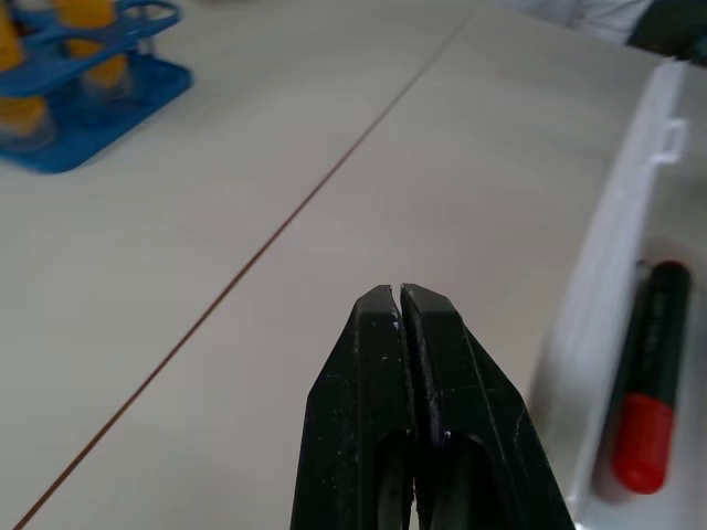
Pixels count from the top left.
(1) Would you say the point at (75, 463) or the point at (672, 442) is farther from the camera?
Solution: point at (672, 442)
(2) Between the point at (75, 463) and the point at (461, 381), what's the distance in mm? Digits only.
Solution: 128
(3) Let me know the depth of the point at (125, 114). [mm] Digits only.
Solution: 247
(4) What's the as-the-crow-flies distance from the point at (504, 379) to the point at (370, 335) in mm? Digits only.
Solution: 22
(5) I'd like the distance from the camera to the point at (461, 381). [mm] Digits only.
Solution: 64
